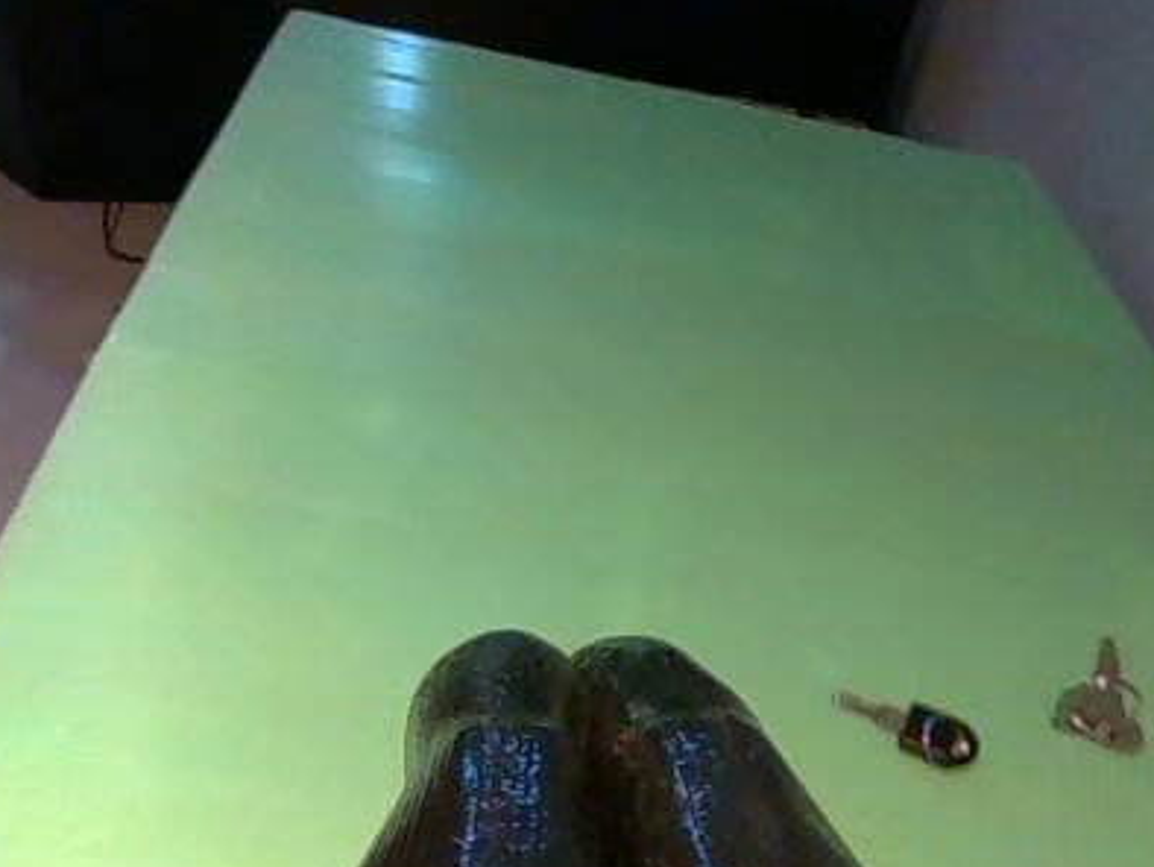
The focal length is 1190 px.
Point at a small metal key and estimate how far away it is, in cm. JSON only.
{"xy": [924, 727], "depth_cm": 33.5}
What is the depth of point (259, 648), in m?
0.33
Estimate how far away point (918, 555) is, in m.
0.40
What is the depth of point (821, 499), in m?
0.42
